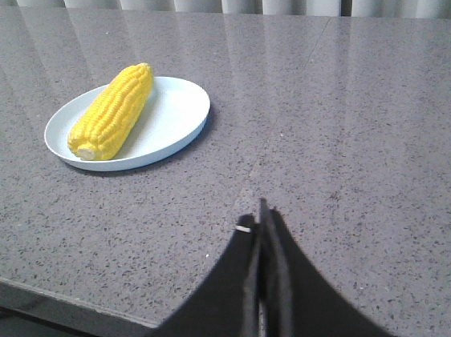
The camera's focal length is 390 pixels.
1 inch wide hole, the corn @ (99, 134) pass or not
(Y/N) N
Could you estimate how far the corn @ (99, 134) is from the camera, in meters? 0.392 meters
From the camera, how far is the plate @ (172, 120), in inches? 18.6 inches
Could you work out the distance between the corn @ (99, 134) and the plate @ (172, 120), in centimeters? 9.9 centimeters
